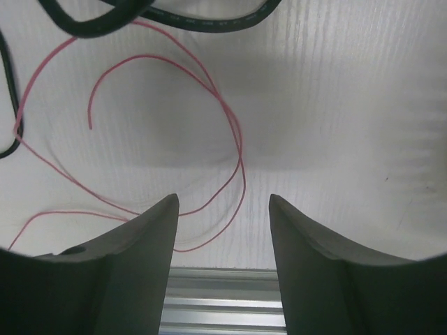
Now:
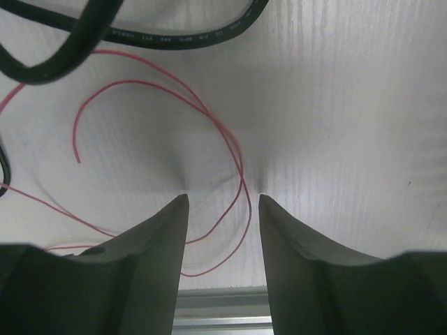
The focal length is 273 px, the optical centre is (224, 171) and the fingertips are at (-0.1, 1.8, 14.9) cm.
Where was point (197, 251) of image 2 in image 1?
[189, 224]
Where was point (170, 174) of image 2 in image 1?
[172, 149]
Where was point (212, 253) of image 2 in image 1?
[202, 229]
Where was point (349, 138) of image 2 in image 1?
[338, 132]
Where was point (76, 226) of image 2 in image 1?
[77, 192]
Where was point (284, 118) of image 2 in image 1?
[283, 108]
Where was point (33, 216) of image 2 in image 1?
[38, 176]
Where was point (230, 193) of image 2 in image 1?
[227, 173]
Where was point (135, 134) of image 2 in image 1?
[147, 107]
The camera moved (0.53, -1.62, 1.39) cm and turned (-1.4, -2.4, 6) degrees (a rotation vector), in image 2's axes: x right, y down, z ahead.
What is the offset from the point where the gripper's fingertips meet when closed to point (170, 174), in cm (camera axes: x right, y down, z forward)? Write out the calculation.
Match in image 1: (172, 149)
Lens distortion: small
Corrected for the turn = (172, 149) rotated by (1.4, 2.4, -6) degrees = (181, 147)
Parallax in y = 147 - 174 = -27 px
Pixels from centre = 147 - 171 = -24 px
Depth = (focal length * move down - pixels from centre * move ahead) / parallax = (273 * (-1.62) - (-24) * 1.39) / (-27) = (-442.26 - (-33.36)) / (-27) = -408.9 / (-27) = 15.1 cm
Right of the camera = (x - centre x) * depth / focal length = (170 - 224) * 15.1 / 273 = -3.0 cm
Down from the camera = (y - centre y) * depth / focal length = (174 - 171) * 15.1 / 273 = 0.2 cm
From the fingertips = (right, down, depth) - fingertips = (-3.0, 0.2, 15.1) - (-0.1, 1.8, 14.9) = (-2.9, -1.6, 0.2) cm
Between the fingers? maybe
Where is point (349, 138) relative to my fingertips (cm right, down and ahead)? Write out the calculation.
Match in image 1: (338, 132)
Lens distortion: small
Corrected for the turn = (338, 132) rotated by (1.4, 2.4, -6) degrees = (347, 112)
Parallax in y = 112 - 138 = -26 px
Pixels from centre = 112 - 171 = -59 px
Depth = (focal length * move down - pixels from centre * move ahead) / parallax = (273 * (-1.62) - (-59) * 1.39) / (-26) = (-442.26 - (-82.01)) / (-26) = -360.25 / (-26) = 13.9 cm
Right of the camera = (x - centre x) * depth / focal length = (349 - 224) * 13.9 / 273 = 6.4 cm
Down from the camera = (y - centre y) * depth / focal length = (138 - 171) * 13.9 / 273 = -1.7 cm
From the fingertips = (right, down, depth) - fingertips = (6.4, -1.7, 13.9) - (-0.1, 1.8, 14.9) = (6.5, -3.5, -1.0) cm
Between the fingers? no
